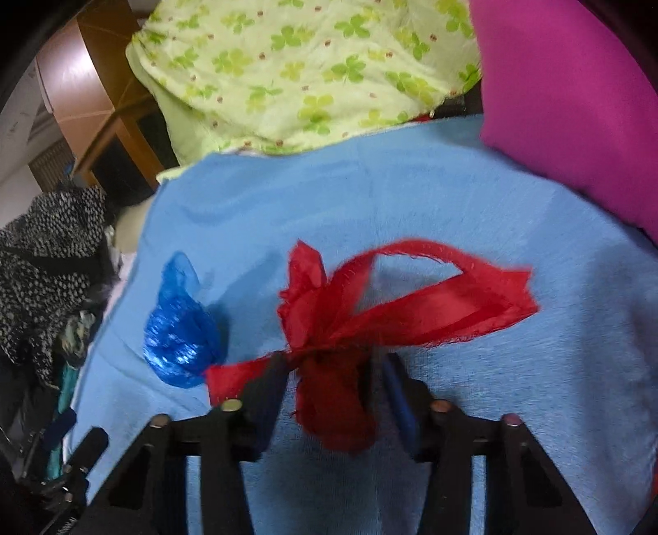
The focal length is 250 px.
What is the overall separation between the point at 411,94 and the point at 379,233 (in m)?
0.539

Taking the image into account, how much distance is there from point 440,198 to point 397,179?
0.217 feet

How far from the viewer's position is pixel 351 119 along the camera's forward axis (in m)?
0.527

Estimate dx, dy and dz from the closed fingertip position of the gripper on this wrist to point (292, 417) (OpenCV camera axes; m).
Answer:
(-0.025, 0.040, 0.008)

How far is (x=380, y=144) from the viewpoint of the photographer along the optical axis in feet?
1.199

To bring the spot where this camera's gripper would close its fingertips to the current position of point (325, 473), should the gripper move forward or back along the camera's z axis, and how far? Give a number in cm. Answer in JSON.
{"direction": "back", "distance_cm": 2.1}

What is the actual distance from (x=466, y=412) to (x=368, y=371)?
0.057 meters

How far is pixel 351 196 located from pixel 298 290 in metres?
0.160

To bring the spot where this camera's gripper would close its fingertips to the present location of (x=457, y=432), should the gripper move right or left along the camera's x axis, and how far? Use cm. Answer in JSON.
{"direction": "right", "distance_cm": 3.7}

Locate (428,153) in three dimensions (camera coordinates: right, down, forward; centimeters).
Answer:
(13.2, -18.9, 29.5)

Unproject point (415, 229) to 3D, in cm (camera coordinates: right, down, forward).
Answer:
(6.9, -5.1, 20.0)

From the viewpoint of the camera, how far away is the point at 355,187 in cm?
27.9

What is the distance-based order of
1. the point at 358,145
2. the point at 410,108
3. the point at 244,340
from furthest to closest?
the point at 410,108 → the point at 358,145 → the point at 244,340

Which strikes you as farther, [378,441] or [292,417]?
[292,417]

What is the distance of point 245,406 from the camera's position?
0.076m

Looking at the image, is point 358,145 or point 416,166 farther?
point 358,145

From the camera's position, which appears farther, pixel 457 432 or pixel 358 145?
pixel 358 145

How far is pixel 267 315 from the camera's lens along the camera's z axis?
0.664 feet

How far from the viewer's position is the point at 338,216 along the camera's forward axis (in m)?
0.252

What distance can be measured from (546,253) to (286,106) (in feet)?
2.149

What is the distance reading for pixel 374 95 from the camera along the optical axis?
492 mm

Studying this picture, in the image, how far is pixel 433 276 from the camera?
0.542 feet

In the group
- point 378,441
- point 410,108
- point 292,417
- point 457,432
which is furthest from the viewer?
point 410,108

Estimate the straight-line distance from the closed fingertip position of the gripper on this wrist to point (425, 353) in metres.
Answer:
0.051

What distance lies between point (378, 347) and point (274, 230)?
205 millimetres

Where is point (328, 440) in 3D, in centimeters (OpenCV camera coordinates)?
(-0.2, 7.3, 10.7)

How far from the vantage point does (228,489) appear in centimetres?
4.3
